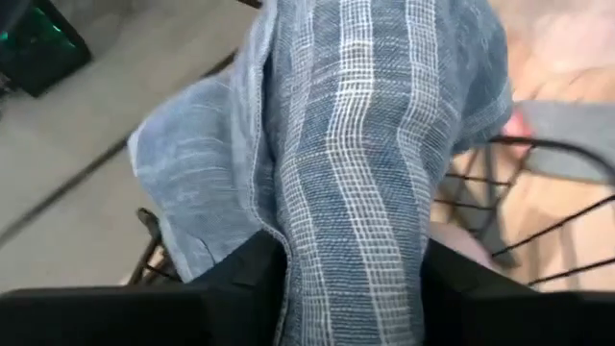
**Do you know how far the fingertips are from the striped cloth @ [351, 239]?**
3.9 centimetres from the fingertips.

